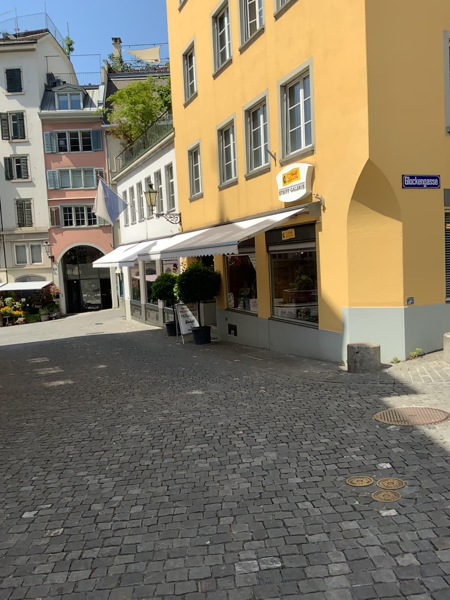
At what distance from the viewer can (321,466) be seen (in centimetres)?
382

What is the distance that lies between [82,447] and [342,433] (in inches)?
97.2

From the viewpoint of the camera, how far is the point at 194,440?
15.5 ft

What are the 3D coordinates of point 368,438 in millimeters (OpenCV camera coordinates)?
(1250, 1232, 4395)

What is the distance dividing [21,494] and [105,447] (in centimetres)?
107

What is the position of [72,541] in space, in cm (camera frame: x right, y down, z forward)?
(-92, 146, 300)

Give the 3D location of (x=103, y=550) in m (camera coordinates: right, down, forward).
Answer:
(-0.70, 1.45, 2.86)

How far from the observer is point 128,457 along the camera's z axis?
175 inches

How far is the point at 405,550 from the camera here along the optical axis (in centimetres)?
255

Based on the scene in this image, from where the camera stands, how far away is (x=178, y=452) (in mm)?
4445

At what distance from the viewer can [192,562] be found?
2648mm

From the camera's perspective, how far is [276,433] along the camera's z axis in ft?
15.4

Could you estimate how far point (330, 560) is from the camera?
99.9 inches

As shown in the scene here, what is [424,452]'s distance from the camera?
4.00 meters
